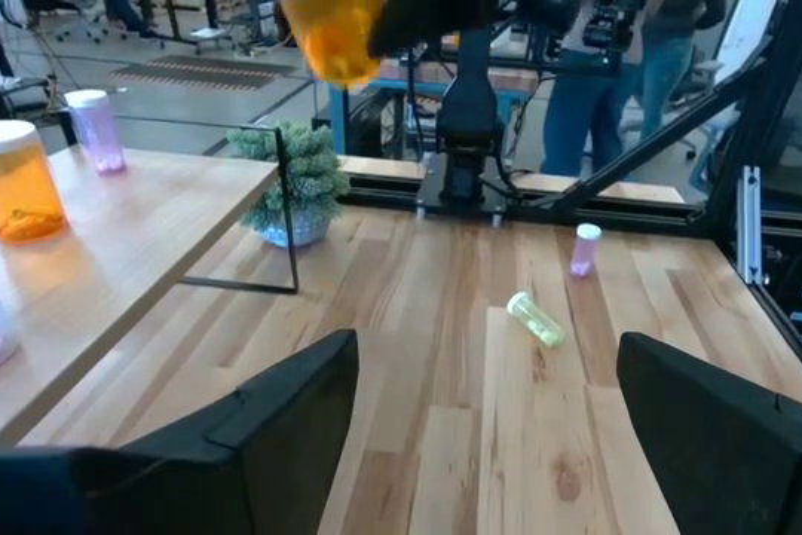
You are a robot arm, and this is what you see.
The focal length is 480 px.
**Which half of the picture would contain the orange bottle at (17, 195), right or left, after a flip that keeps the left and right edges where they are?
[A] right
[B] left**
B

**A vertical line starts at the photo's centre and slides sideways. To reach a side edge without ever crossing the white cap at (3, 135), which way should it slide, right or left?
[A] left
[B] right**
B

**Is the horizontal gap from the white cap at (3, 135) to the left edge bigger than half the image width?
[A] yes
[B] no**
B

